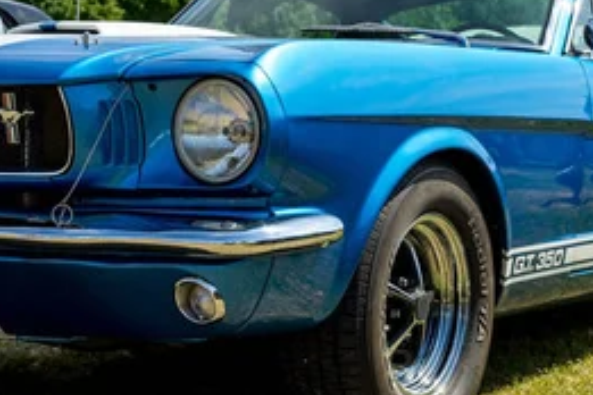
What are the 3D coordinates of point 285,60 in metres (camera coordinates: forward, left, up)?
(2.74, 0.02, 0.30)

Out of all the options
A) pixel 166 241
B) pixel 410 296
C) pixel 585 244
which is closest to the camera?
pixel 166 241

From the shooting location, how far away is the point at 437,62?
10.5 ft

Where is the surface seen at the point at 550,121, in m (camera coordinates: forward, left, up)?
(3.62, -0.72, 0.22)

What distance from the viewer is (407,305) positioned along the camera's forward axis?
3249 mm

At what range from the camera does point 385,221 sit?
2939mm

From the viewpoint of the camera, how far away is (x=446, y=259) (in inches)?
130

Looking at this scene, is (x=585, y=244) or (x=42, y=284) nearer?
(x=42, y=284)

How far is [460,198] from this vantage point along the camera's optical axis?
3.21m

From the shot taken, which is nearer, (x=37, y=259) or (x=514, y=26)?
(x=37, y=259)

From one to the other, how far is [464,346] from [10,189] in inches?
50.3

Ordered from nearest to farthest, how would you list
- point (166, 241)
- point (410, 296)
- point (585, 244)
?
point (166, 241)
point (410, 296)
point (585, 244)

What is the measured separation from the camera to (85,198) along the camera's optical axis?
2.75 m

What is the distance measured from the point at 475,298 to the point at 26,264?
1.25 metres

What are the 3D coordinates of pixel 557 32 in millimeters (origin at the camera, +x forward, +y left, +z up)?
(3916, -800, 505)

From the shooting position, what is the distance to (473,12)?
389 cm

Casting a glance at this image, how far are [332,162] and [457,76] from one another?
0.61 m

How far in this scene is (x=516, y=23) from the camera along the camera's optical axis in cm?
390

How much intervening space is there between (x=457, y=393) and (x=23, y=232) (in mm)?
1262

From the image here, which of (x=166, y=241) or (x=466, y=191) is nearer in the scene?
(x=166, y=241)

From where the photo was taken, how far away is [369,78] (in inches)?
116

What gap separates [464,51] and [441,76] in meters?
0.22

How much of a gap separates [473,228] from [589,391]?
892 mm
